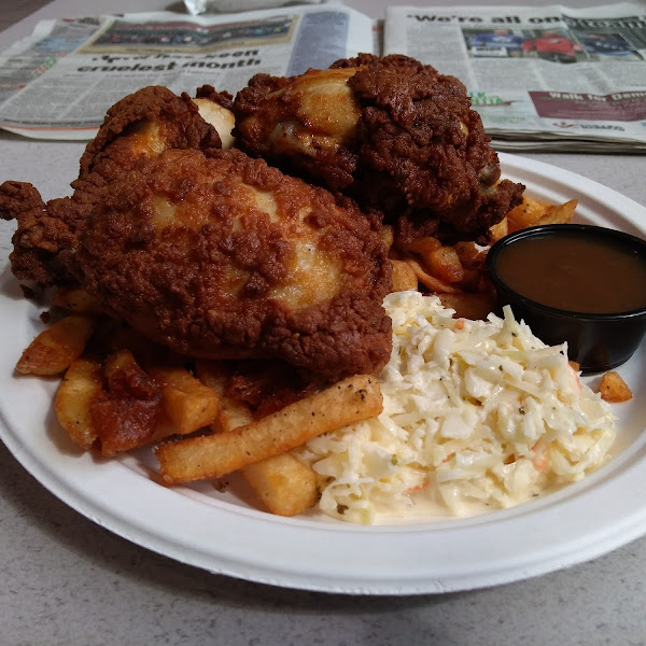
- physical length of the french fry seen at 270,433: 7 cm
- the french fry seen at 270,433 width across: 1 cm
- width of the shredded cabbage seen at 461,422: 9 cm
